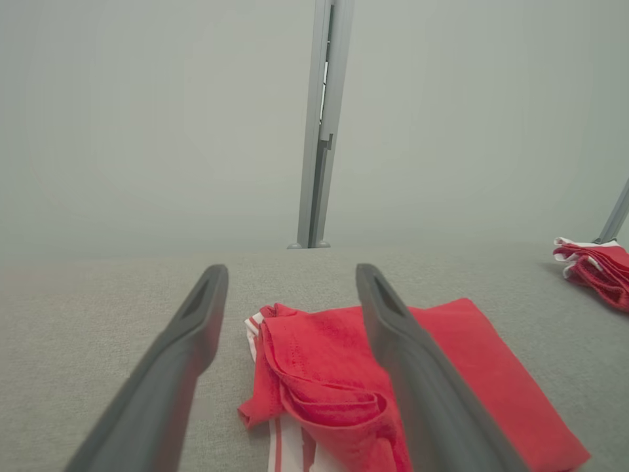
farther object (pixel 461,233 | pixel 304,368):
Pixel 461,233
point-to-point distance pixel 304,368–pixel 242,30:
24.1 inches
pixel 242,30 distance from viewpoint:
23.0 inches
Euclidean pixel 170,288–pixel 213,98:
16.6 inches
